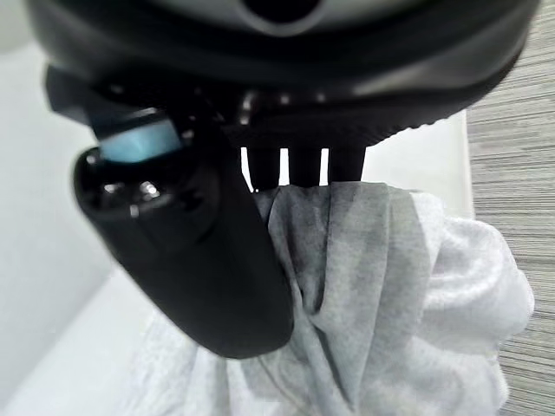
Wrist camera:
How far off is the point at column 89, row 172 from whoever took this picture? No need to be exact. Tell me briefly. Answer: About 6 cm from the camera.
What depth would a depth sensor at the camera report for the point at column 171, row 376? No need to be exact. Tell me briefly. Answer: Roughly 9 cm.
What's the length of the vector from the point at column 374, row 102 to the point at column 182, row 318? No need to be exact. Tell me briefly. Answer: About 7 cm apart.
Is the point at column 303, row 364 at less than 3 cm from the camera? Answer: No.
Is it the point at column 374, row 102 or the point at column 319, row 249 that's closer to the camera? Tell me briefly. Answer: Looks like the point at column 374, row 102.
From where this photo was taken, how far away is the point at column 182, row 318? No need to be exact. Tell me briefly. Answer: Looks like 7 cm.
